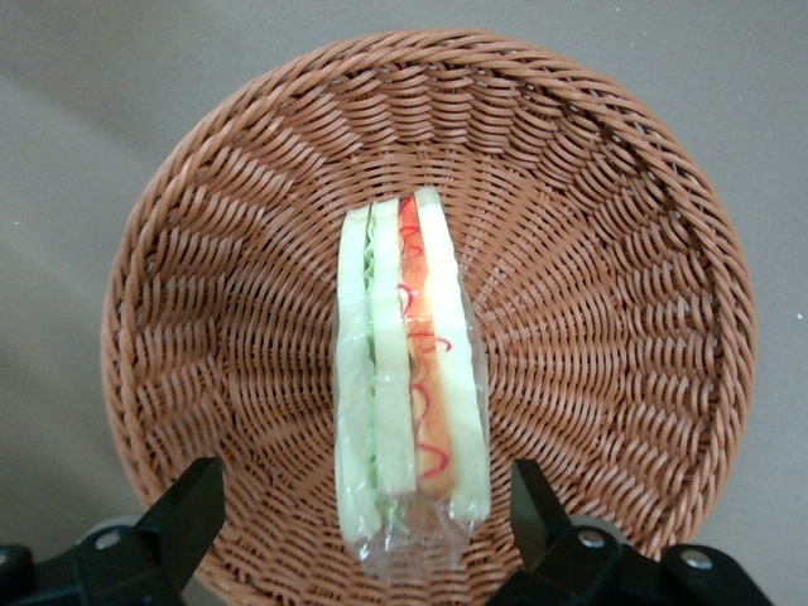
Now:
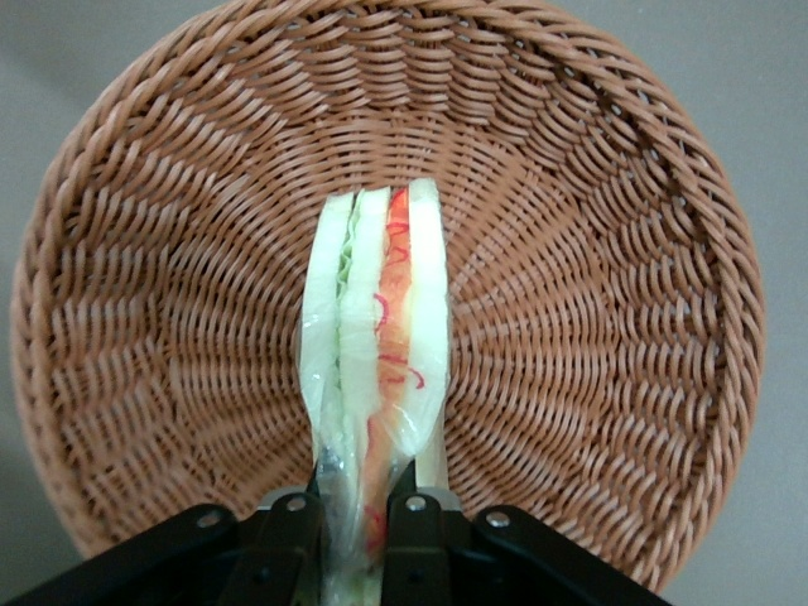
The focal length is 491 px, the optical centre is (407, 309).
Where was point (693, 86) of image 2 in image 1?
[682, 108]
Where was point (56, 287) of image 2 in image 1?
[138, 315]
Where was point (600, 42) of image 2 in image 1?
[600, 84]
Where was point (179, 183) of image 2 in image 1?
[235, 219]
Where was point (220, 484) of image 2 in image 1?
[277, 483]
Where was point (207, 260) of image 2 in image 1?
[260, 284]
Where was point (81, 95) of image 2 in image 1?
[142, 144]
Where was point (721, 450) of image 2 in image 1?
[723, 429]
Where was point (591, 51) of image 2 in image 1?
[593, 91]
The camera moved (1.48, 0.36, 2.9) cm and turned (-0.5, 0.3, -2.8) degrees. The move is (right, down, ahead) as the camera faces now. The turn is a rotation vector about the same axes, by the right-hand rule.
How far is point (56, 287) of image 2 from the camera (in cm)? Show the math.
Match in image 1: (138, 315)
Lens distortion: small
With the camera's turn undone = (138, 315) rotated by (0.5, -0.3, 2.8) degrees = (135, 297)
Parallax in x = 135 - 56 = 79 px
Pixels from centre = 135 - 407 = -272 px
Depth = (focal length · move right - pixels from centre · move ahead) / parallax = (491 · 1.48 - (-272) · 2.9) / 79 = (726.68 - (-788.8)) / 79 = 1515.48 / 79 = 19.2 cm
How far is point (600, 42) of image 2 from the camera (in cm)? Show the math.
Match in image 1: (600, 84)
Lens distortion: small
With the camera's turn undone = (600, 84) rotated by (0.5, -0.3, 2.8) degrees = (609, 89)
Parallax in y = 89 - 42 = 47 px
Pixels from centre = 89 - 309 = -220 px
Depth = (focal length · move down - pixels from centre · move ahead) / parallax = (491 · 0.36 - (-220) · 2.9) / 47 = (176.76 - (-638)) / 47 = 814.76 / 47 = 17.3 cm
